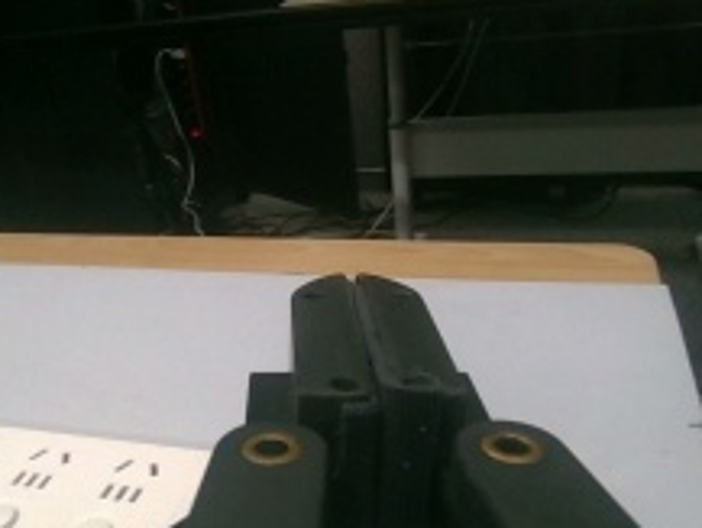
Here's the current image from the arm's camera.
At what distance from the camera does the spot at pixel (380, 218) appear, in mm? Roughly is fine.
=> 2129 mm
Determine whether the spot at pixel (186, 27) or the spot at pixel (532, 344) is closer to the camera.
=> the spot at pixel (532, 344)
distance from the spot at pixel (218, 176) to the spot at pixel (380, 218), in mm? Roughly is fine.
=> 585 mm
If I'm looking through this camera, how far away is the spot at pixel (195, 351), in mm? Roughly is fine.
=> 411 mm
